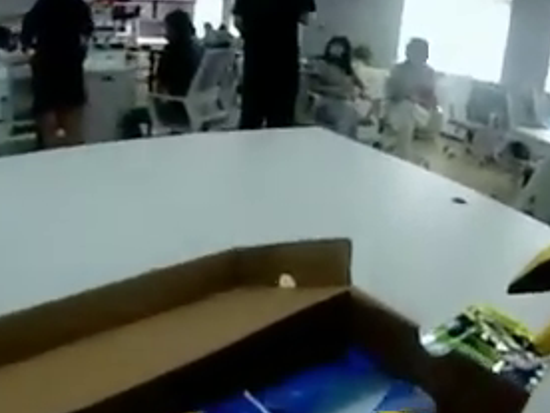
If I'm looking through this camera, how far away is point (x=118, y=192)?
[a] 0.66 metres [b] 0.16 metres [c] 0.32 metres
[a] 0.66 metres
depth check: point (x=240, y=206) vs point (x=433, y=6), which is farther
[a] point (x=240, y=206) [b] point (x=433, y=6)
[b] point (x=433, y=6)
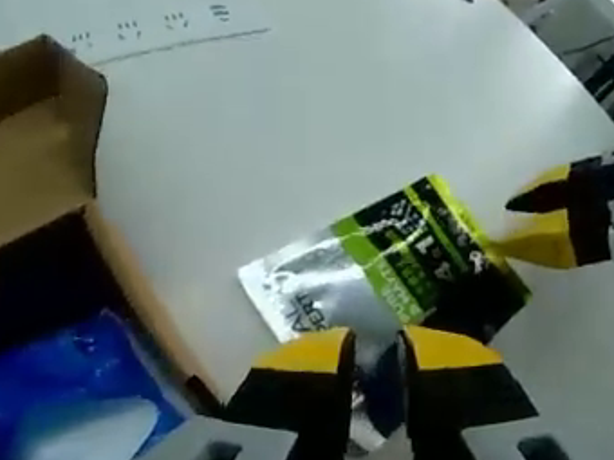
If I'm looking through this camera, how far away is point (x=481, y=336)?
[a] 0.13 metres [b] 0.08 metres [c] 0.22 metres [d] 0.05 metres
[c] 0.22 metres
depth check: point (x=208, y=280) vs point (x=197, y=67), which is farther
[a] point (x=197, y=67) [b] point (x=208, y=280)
[a] point (x=197, y=67)
